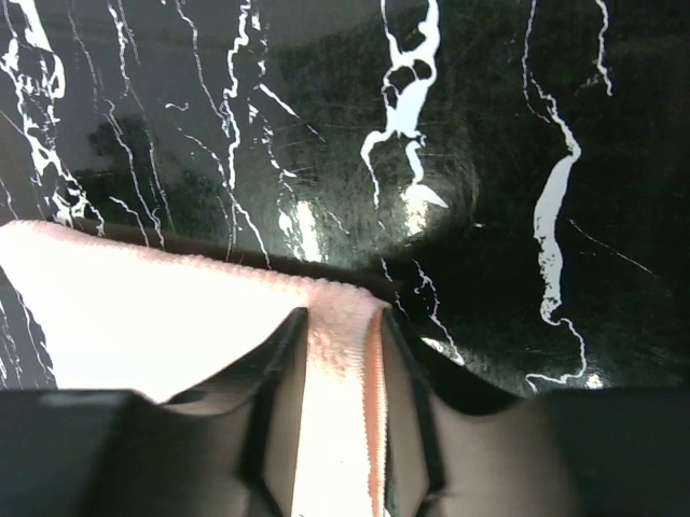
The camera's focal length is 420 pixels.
3D distance between pixel (349,391) and pixel (286,68) - 11.6 cm.
pixel (83,299) distance from viewpoint - 23.1 cm.
pixel (512,82) depth (from camera) - 11.0 cm.
viewer distance to pixel (262,180) - 16.2 cm.
